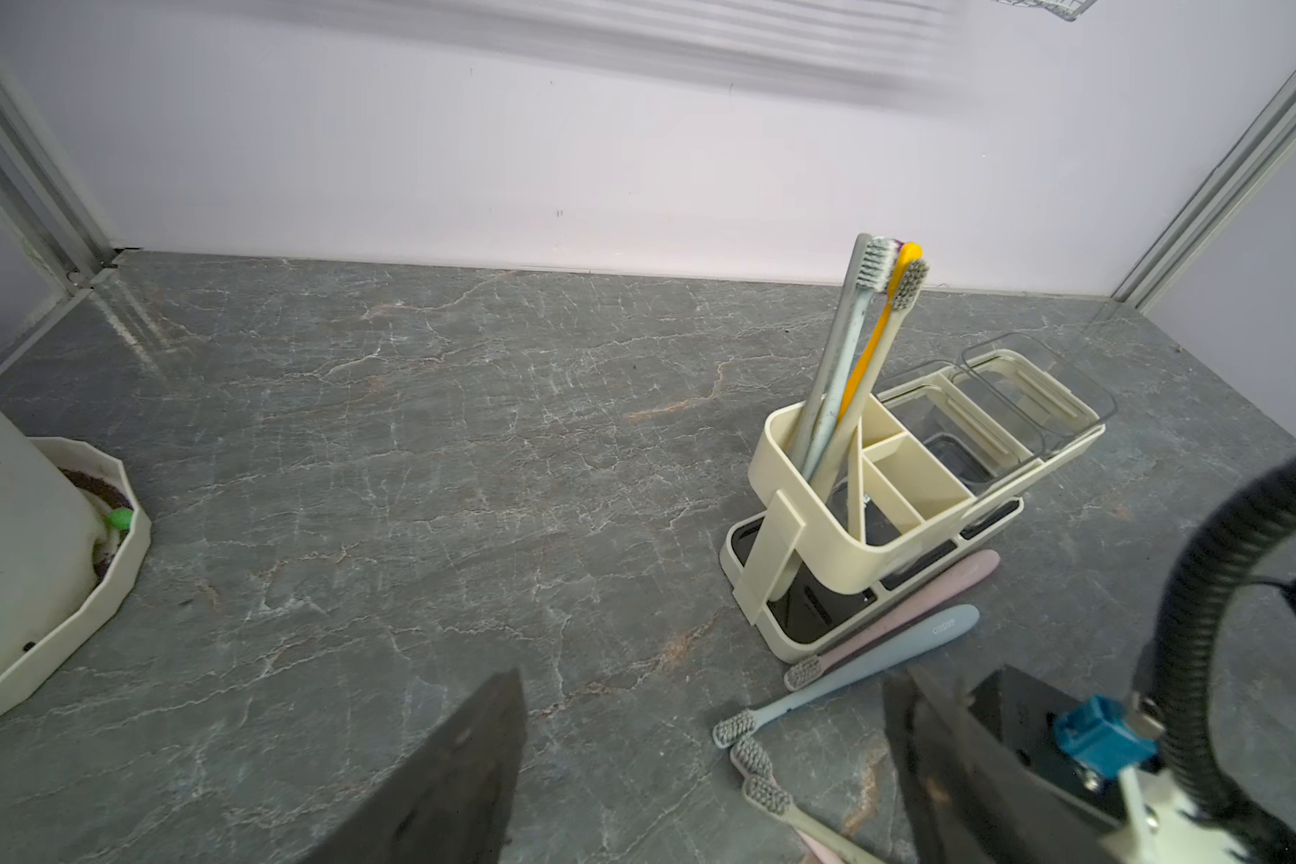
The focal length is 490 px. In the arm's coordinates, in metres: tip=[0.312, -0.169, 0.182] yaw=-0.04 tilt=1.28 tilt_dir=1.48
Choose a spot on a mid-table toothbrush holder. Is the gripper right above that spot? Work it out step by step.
Mid-table toothbrush holder: at (816, 516)
Going straight down, the gripper lands at: (630, 846)
Offset right in the picture ~ 0.061 m
Offset up in the picture ~ 0.092 m
Picture right, in the arm's axes = (cos(yaw), sin(yaw)) = (cos(-0.04), sin(-0.04)) = (0.999, -0.040)
Picture up, in the arm's axes = (-sin(yaw), cos(yaw)) = (0.040, 0.999)
Move = offset right * picture right + offset up * picture up = 0.061 * (0.999, -0.040) + 0.092 * (0.040, 0.999) = (0.065, 0.089) m
Goal = tip + move = (0.312, -0.169) + (0.065, 0.089) = (0.377, -0.080) m
Distance to move = sqrt(0.065**2 + 0.089**2) = 0.110 m
Lined up (within 0.02 m)? 0.110 >= 0.02, so no
